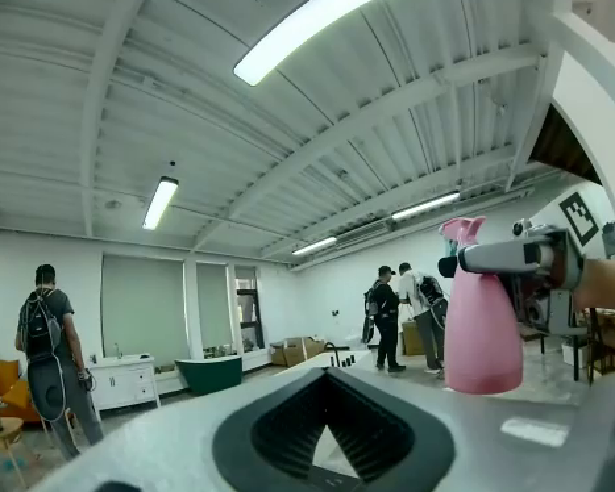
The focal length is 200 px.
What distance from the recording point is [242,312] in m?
4.561

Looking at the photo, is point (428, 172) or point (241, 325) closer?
point (428, 172)

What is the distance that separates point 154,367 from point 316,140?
14.441 ft

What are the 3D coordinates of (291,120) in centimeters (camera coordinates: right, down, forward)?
(-16.4, -124.5, 183.5)

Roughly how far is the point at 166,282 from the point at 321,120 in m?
3.882

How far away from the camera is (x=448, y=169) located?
262.6cm

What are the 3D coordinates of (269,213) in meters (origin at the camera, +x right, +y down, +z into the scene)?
(-0.671, -0.576, 3.499)

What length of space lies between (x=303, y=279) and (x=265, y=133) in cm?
443.4

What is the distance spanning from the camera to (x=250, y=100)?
1.557m

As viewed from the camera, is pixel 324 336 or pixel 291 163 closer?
pixel 291 163

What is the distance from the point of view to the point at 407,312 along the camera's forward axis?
159.32 inches

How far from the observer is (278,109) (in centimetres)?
170.1

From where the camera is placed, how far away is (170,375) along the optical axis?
2.668 metres

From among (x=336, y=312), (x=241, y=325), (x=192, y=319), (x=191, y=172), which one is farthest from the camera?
(x=336, y=312)

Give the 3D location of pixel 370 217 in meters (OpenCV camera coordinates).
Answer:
(1.370, -0.639, 4.225)

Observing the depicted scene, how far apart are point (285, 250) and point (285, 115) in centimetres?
365.8

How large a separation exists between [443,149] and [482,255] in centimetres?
307.5

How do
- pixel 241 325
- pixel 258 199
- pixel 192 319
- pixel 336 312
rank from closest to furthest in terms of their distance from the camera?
pixel 258 199, pixel 192 319, pixel 241 325, pixel 336 312

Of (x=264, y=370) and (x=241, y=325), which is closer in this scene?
(x=264, y=370)

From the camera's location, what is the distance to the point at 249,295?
4837 millimetres

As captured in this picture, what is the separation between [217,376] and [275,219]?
3.009m

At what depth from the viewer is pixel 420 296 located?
240.9 centimetres

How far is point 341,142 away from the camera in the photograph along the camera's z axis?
1.944 meters
